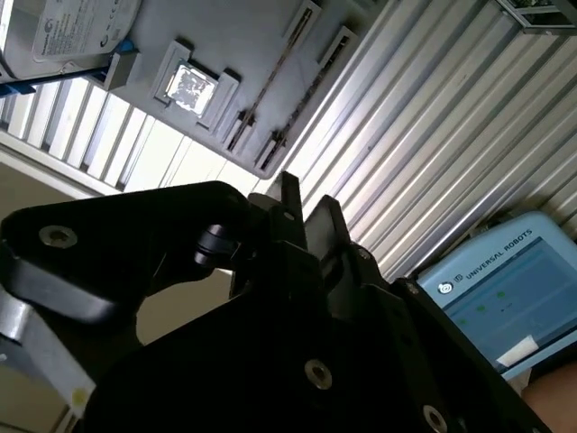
Ranking the point at [427, 225] and the point at [423, 75] by depth, the farther comes out as the point at [427, 225].
Ranking the point at [307, 144] and the point at [215, 233] by depth, the farther comes out as the point at [307, 144].
Ranking the point at [334, 65] and the point at [504, 231] by depth, the farther comes out as the point at [504, 231].
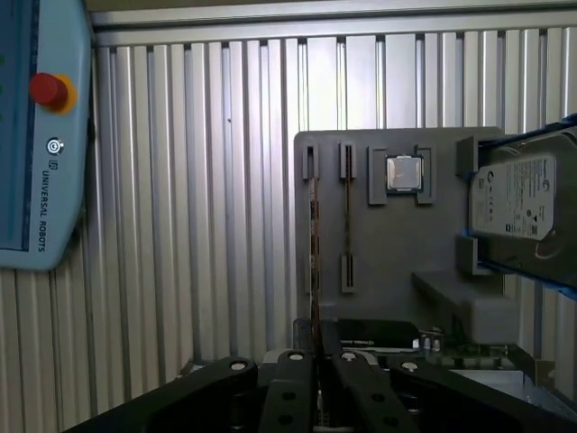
Ranking the point at [395, 95] and the point at [519, 144] by depth, the farther comes out as the point at [395, 95].
